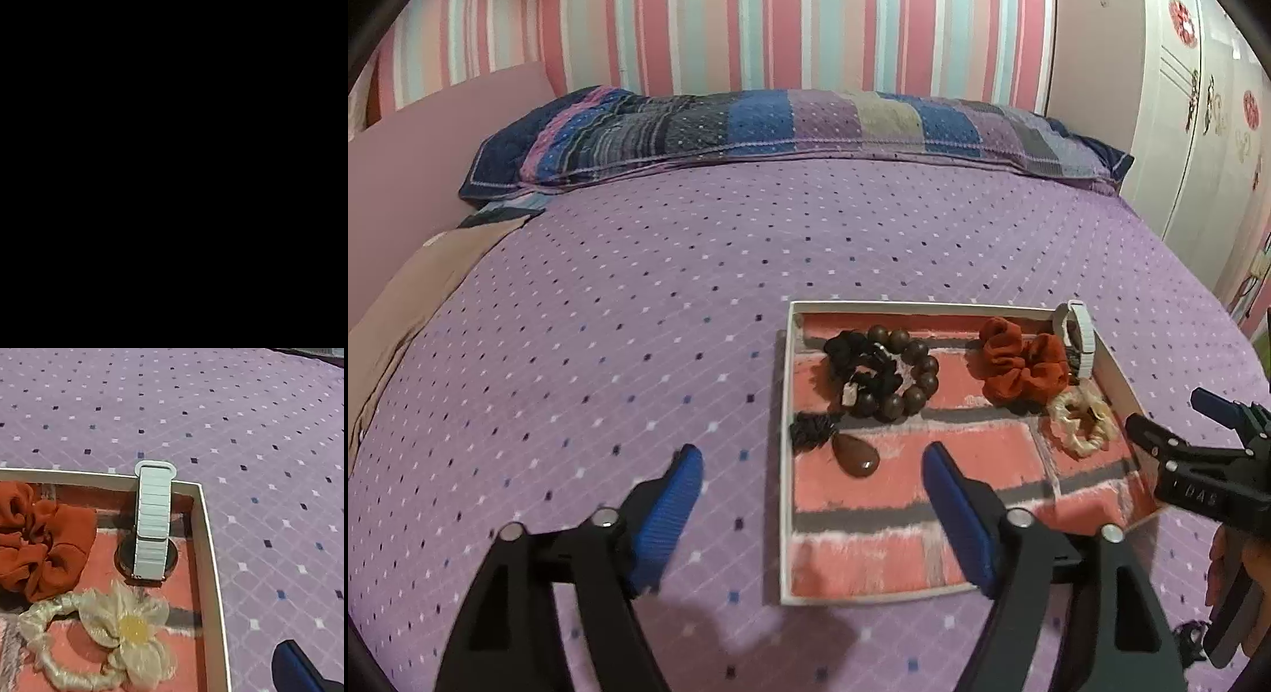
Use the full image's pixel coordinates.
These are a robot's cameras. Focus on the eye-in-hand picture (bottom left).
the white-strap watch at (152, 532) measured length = 3.2 inches
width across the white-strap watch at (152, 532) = 0.9 inches
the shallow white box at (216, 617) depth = 7.7 inches
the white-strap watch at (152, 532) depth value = 8.8 inches
